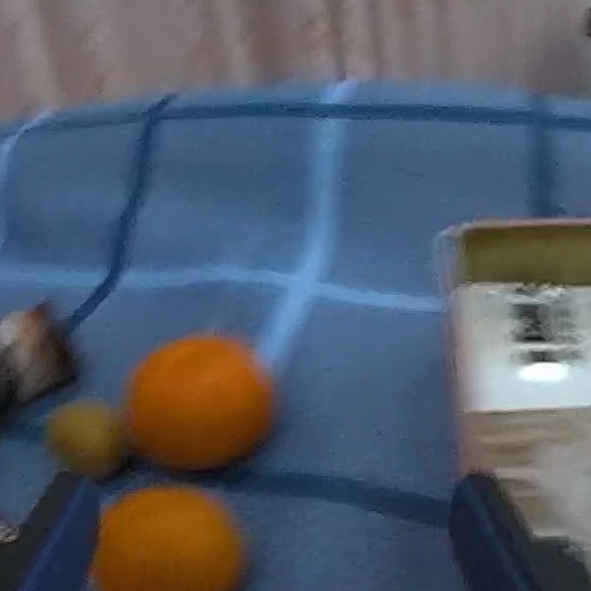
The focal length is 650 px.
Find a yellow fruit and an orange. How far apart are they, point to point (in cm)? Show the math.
Yellow fruit: pixel (86, 437), depth ≈ 20.2 cm
Orange: pixel (197, 405), depth ≈ 19.6 cm
Offset across the image ≈ 3.9 cm
Depth offset = 20.2 − 19.6 = 0.6 cm
Straight-line distance = √(offset across the image² + depth offset²) = √(3.9² + 0.6²) = 3.9 cm
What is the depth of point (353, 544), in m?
0.176
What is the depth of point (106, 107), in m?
0.382
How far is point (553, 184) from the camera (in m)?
0.272
